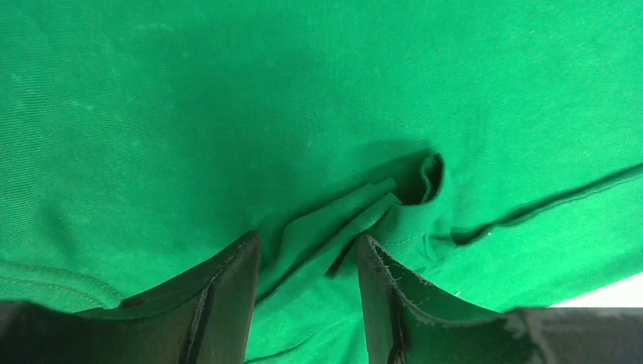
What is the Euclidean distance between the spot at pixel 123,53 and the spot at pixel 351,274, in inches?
Just about 5.3 in.
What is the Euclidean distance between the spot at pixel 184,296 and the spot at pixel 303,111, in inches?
Just about 3.0 in.
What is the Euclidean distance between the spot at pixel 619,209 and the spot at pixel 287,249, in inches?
Just about 9.2 in.
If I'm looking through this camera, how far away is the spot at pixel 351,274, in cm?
It's 17.0 cm away.
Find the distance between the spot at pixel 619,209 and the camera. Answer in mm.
It's roughly 223 mm from the lens.
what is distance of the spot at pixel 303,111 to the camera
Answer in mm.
I'd say 124 mm.
